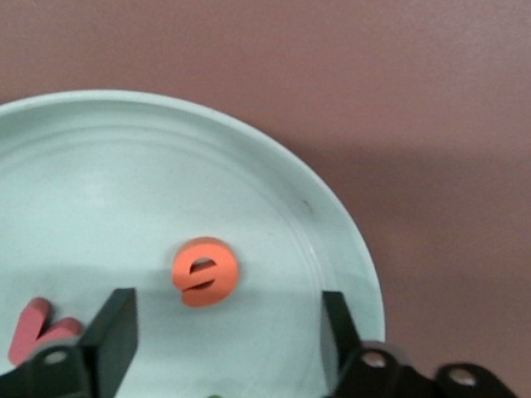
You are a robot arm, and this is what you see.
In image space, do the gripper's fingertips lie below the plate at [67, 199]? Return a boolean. true
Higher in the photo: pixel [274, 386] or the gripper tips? the gripper tips
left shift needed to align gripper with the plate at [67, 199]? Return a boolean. true
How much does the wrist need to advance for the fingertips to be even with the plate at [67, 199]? about 14 mm
